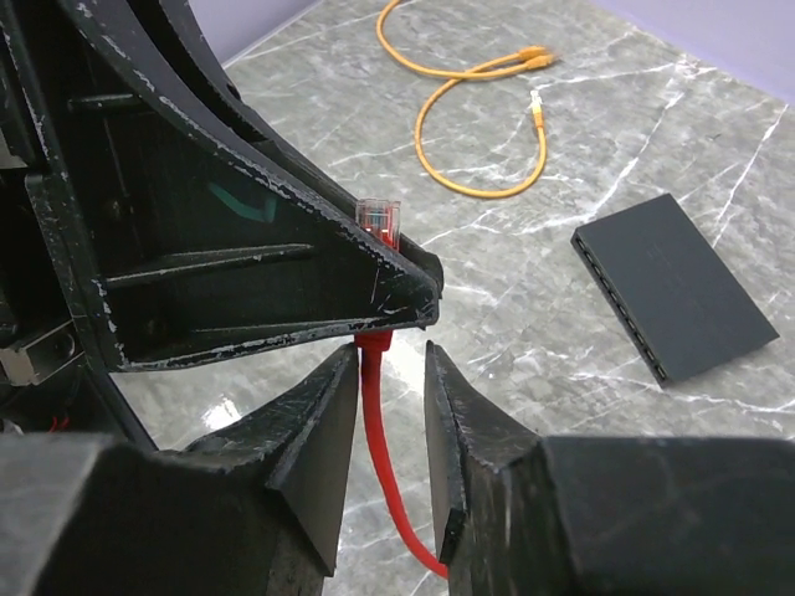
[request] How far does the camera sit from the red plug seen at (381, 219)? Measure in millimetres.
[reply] 137 millimetres.
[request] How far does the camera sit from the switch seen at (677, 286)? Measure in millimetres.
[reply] 421 millimetres.
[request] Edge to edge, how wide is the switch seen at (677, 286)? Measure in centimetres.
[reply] 10.5 centimetres.
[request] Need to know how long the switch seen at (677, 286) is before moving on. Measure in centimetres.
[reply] 15.8 centimetres.
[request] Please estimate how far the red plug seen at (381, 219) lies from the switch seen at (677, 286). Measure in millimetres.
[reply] 373 millimetres.
